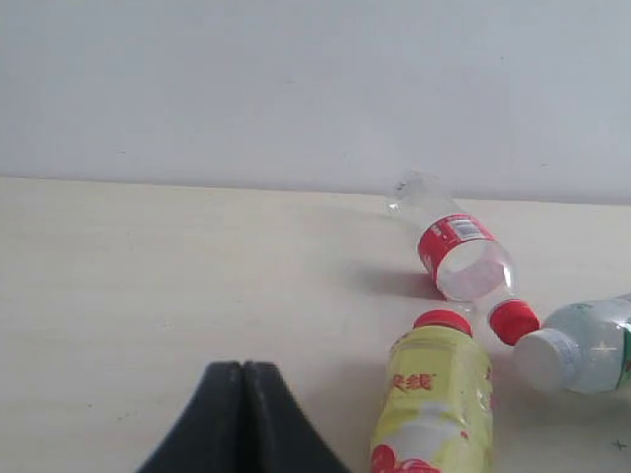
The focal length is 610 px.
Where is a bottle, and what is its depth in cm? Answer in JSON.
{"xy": [472, 269], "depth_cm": 48.9}
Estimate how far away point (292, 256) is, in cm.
57.3
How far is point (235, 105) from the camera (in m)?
0.655
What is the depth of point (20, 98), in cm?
62.3
